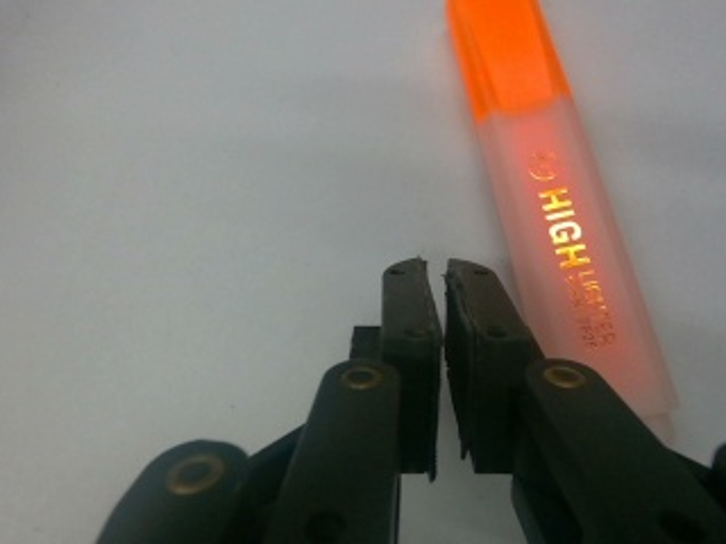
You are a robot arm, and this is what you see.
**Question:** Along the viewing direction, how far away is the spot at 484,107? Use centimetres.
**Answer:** 12.7

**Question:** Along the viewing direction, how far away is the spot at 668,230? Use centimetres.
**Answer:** 11.6

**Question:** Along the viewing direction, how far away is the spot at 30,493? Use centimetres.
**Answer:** 13.6

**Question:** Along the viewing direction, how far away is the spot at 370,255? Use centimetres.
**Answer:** 13.2

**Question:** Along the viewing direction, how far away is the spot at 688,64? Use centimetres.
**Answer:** 12.5

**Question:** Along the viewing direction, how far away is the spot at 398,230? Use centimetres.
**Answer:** 13.2

